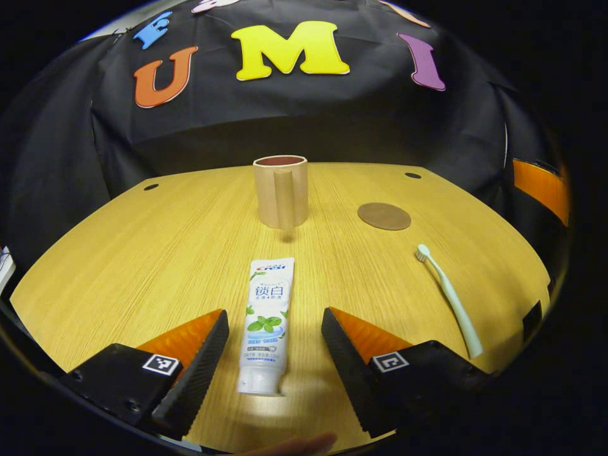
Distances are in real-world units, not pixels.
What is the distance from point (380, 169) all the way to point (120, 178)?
1012 mm

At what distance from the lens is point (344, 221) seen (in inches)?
12.51

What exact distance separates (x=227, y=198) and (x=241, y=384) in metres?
0.385

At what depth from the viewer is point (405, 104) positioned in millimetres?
466

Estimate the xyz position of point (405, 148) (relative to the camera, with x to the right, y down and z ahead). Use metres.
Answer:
(0.354, -0.303, 0.579)

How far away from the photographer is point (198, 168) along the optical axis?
0.606 meters

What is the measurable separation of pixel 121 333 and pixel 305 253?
0.776ft

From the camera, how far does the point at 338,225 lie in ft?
1.002

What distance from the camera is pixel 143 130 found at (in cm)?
48.4

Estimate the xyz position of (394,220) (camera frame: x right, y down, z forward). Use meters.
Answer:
(0.156, -0.016, 0.323)

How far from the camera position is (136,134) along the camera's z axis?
1.594 feet

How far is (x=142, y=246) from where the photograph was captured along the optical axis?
0.240 meters

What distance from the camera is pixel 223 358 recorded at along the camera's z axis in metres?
0.118

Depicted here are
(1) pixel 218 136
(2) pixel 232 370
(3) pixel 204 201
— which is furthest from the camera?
(1) pixel 218 136

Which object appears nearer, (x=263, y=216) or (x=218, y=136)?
(x=263, y=216)

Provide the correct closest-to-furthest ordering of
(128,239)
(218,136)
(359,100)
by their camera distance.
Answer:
(128,239), (359,100), (218,136)

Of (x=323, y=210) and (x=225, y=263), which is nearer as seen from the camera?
(x=225, y=263)

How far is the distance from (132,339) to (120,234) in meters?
0.274

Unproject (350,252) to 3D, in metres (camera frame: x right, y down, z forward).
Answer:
(0.059, 0.034, 0.247)

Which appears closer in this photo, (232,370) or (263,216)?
(232,370)

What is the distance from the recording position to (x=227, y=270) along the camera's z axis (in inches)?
8.31

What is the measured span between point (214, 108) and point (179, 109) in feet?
0.444

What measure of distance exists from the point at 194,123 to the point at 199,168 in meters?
0.185
